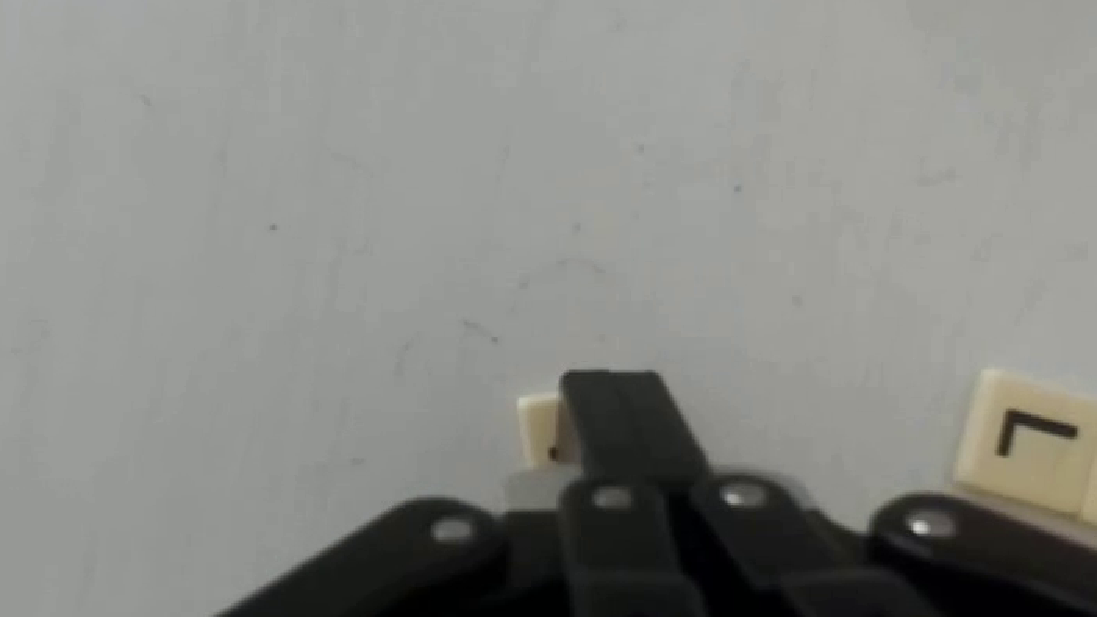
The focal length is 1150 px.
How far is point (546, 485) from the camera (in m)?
0.174
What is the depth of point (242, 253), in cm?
17.9
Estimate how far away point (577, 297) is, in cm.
17.9
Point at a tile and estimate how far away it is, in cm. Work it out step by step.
Pixel: (1035, 422)
Edge pixels: (965, 424), (1092, 459)
Apparent span = sqrt((1092 - 965)**2 + (459 - 424)**2) = 132 px
True span ~ 2.0 cm
Distance from the camera = focal length * true span / apparent span = 1150 * 2.0 / 132 = 17.4 cm
